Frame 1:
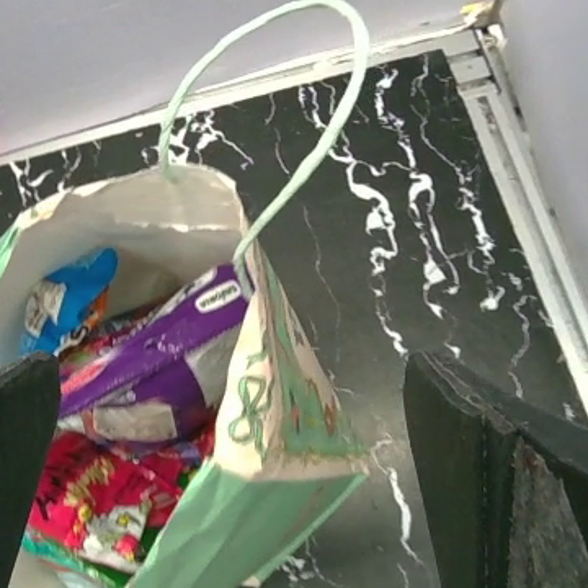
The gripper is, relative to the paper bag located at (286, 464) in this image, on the left.
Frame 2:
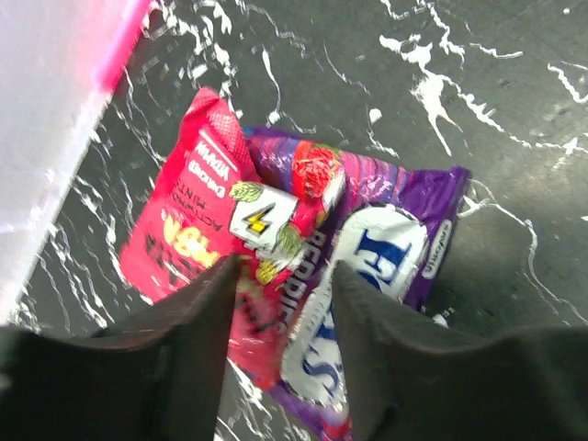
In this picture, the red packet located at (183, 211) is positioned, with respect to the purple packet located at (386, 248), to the left.
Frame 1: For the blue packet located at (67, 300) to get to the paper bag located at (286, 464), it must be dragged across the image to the right.
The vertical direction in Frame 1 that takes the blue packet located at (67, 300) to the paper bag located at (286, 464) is down.
